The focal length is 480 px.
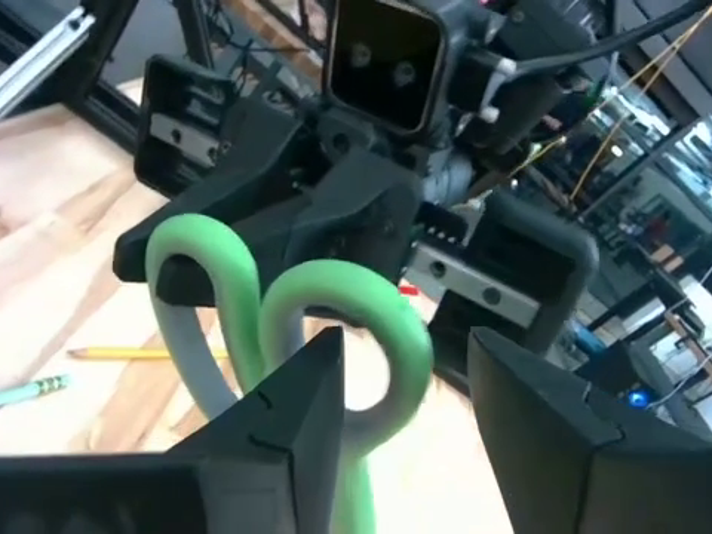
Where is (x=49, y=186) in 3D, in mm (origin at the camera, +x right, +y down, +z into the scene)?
(-283, -75, 452)

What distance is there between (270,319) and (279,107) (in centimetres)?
10.8

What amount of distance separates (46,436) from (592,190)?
4776mm

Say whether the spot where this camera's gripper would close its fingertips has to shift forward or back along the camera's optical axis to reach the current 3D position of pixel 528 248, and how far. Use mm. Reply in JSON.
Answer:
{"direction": "forward", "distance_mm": 46}

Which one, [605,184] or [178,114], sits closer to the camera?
[178,114]

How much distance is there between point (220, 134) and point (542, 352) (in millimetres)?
145

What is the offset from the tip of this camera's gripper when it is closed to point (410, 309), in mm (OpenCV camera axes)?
(-3, -9, -14)

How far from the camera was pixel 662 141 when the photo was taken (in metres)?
4.130

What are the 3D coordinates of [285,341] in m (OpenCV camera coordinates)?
(-0.015, 0.016, 0.104)

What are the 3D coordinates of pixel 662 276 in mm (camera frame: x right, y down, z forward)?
(2365, 74, 3635)

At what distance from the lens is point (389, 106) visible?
18.0cm

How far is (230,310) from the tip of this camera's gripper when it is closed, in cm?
4.3

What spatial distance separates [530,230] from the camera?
0.501 feet

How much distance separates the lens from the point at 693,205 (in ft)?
13.839

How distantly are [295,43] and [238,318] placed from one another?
1503 millimetres

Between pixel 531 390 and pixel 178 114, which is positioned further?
pixel 178 114

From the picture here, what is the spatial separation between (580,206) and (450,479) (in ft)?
14.596

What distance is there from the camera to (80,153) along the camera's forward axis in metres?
0.511

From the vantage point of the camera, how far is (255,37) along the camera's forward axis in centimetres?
144.5

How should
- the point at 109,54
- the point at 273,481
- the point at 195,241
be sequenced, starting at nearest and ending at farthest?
1. the point at 273,481
2. the point at 195,241
3. the point at 109,54

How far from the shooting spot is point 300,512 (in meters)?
0.065

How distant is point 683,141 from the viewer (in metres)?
4.095

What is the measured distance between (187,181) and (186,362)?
114mm

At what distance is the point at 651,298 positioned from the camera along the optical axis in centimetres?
379.2

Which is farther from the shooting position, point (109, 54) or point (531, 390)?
point (109, 54)

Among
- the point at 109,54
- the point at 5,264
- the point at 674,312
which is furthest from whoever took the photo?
the point at 674,312

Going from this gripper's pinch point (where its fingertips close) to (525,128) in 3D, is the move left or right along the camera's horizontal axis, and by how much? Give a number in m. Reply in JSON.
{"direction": "right", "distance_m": 0.063}
